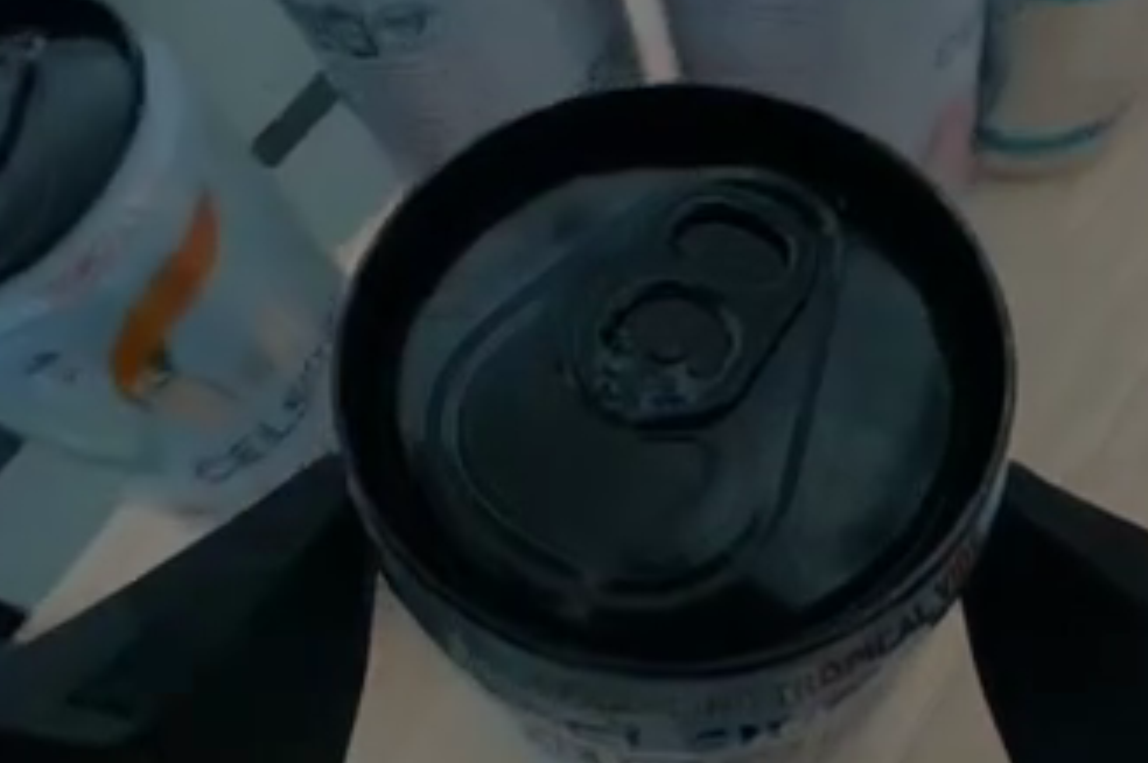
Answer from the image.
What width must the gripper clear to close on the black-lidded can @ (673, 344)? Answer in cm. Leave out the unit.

5.3

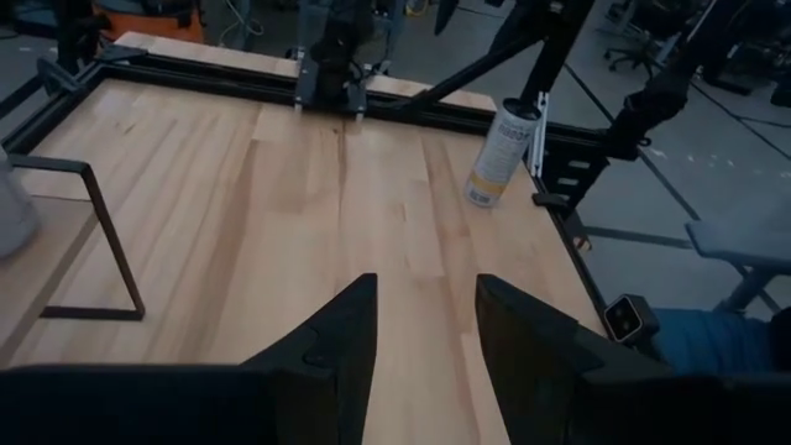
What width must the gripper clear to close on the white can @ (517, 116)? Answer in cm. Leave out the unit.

5.5

